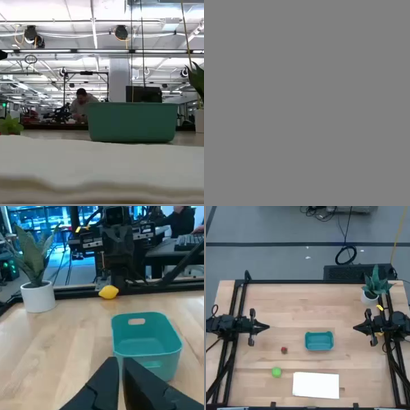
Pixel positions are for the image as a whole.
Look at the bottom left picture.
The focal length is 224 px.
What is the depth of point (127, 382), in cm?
9.2
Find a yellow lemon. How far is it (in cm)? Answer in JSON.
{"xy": [109, 291], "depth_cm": 69.7}
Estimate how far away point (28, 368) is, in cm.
40.6
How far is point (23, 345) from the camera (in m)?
0.484
